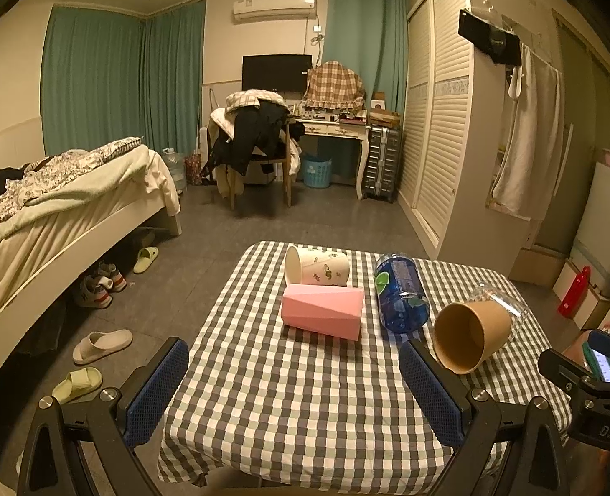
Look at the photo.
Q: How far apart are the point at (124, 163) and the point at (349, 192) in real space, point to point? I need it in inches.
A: Around 80.7 in, point to point.
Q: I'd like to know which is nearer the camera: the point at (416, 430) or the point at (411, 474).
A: Looks like the point at (411, 474).
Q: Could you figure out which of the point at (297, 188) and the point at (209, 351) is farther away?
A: The point at (297, 188) lies farther out.
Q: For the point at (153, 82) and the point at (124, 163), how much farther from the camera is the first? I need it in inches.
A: Roughly 57.3 in.
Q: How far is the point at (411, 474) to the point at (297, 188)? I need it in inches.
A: I get 99.5 in.
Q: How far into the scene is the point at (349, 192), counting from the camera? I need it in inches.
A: The point at (349, 192) sits about 100.2 in away.
